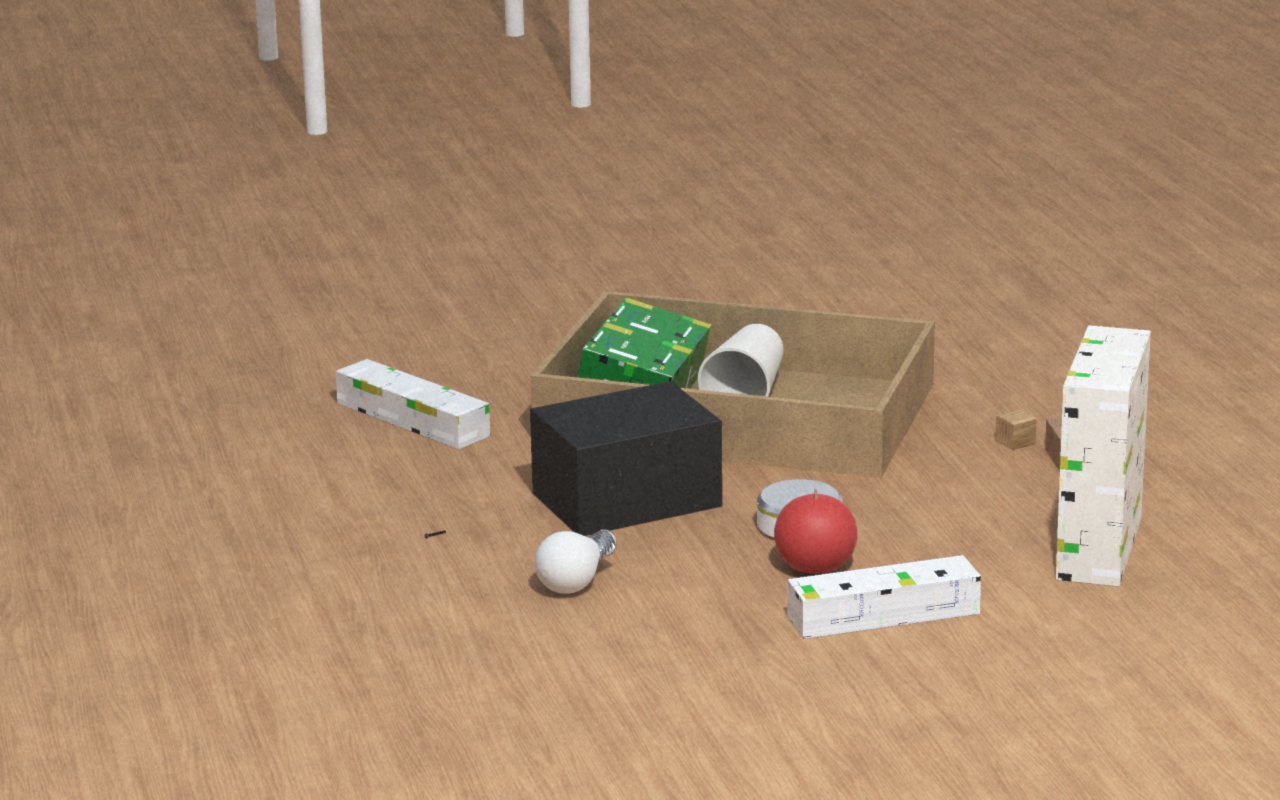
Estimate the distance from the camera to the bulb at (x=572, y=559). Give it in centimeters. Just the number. 295
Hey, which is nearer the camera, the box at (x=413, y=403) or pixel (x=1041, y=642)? pixel (x=1041, y=642)
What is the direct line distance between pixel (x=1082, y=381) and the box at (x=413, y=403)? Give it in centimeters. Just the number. 78
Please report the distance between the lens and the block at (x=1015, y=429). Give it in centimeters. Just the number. 327
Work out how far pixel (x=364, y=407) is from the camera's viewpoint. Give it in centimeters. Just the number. 339
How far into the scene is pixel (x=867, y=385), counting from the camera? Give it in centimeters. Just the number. 344
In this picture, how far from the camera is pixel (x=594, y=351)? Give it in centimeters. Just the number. 332
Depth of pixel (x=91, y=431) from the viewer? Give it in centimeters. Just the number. 336
